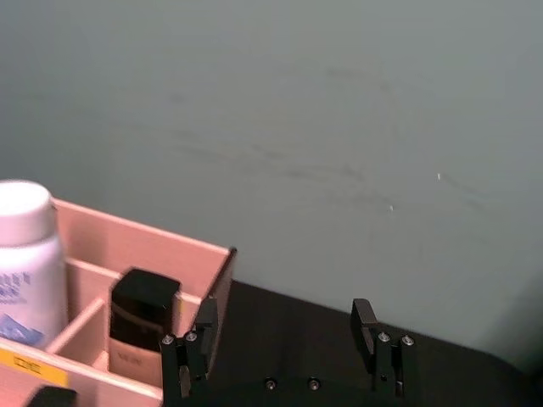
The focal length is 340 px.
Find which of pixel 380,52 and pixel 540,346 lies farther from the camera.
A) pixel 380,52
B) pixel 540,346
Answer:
B)
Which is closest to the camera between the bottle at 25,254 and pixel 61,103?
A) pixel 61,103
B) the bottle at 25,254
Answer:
B)
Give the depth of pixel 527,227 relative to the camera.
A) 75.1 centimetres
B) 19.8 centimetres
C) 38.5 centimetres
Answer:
C)
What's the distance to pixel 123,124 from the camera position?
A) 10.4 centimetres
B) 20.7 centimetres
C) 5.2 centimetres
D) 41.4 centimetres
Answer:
D)
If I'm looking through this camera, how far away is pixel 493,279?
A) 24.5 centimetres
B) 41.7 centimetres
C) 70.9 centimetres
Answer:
B)
